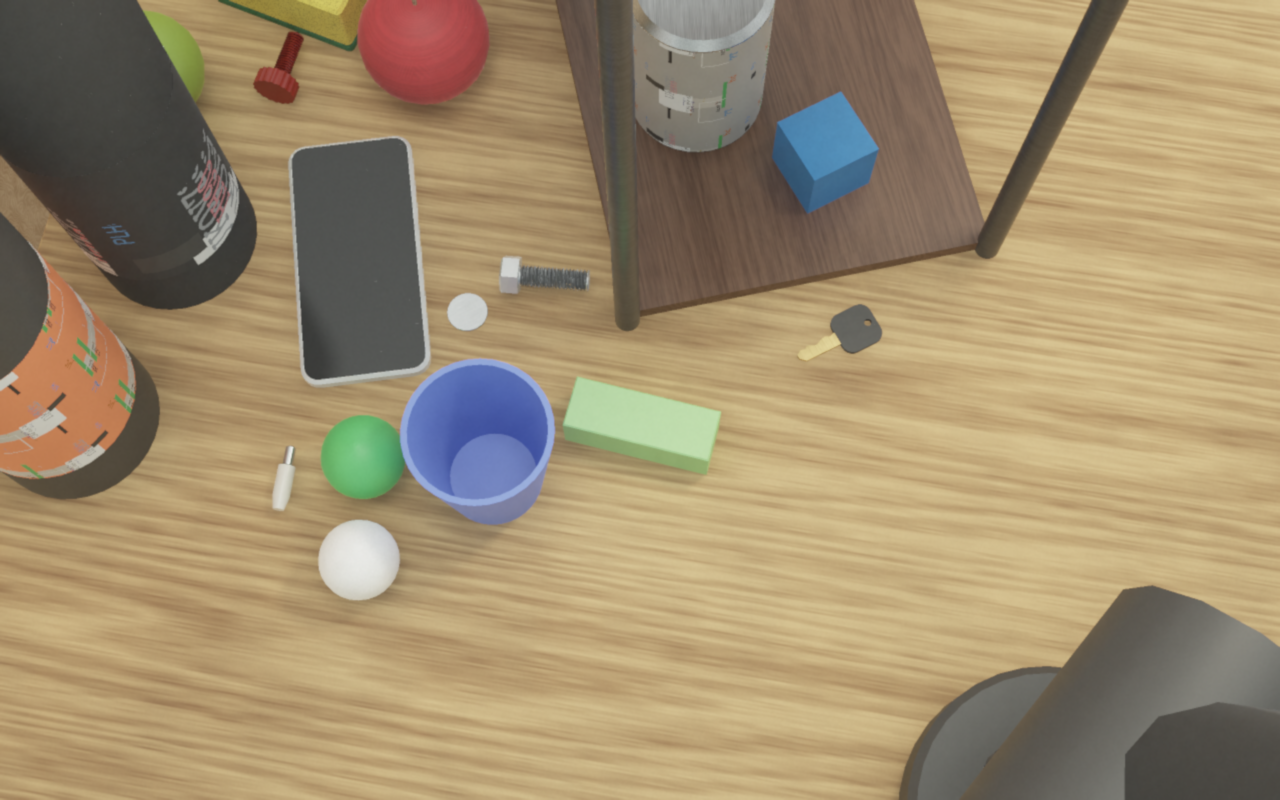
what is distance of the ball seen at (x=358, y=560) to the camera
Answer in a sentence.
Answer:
The ball seen at (x=358, y=560) is at a depth of 729 millimeters.
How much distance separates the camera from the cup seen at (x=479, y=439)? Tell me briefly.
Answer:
The depth of the cup seen at (x=479, y=439) is 785 millimeters.
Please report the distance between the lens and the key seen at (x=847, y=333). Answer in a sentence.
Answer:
From the viewpoint of this photo, the key seen at (x=847, y=333) is 804 millimeters away.
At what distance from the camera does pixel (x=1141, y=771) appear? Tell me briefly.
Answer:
In camera coordinates, pixel (x=1141, y=771) has a depth of 513 millimeters.
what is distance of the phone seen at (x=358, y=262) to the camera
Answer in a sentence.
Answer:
By my estimate, the phone seen at (x=358, y=262) is 814 millimeters from the camera.
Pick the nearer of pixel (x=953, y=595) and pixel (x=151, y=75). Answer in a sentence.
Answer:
Looking at pixel (x=953, y=595) and pixel (x=151, y=75), the camera sits closer to pixel (x=151, y=75).
